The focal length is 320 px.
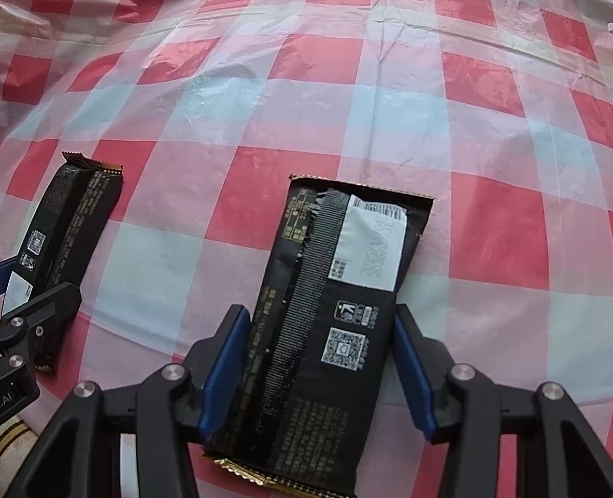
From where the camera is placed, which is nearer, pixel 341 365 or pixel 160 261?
pixel 341 365

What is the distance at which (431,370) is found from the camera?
0.078m

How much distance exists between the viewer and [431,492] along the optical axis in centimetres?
9.6

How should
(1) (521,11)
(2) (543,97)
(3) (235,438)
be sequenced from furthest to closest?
(1) (521,11)
(2) (543,97)
(3) (235,438)

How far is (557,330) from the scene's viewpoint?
0.111m

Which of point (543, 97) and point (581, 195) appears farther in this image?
point (543, 97)

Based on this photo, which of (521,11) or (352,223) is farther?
(521,11)

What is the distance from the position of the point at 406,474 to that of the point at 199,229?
0.144 m

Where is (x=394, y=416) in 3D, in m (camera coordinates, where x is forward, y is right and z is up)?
(0.110, 0.034, -0.067)

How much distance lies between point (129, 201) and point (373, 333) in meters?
0.145

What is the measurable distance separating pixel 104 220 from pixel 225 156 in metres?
0.080

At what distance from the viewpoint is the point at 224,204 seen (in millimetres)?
151

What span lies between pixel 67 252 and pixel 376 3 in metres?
0.287

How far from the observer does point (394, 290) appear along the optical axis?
0.367 ft

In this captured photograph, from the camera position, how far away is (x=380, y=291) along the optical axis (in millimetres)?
112

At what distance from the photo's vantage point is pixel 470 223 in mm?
134

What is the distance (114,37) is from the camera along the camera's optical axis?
9.44 inches

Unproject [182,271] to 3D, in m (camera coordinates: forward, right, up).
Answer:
(0.142, -0.058, -0.011)

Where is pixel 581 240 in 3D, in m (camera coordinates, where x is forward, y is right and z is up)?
(0.123, 0.146, 0.002)

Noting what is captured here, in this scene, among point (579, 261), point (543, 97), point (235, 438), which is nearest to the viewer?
point (235, 438)

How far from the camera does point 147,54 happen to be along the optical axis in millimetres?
214

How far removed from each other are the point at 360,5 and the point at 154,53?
18.0 centimetres

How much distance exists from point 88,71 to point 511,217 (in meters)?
0.365
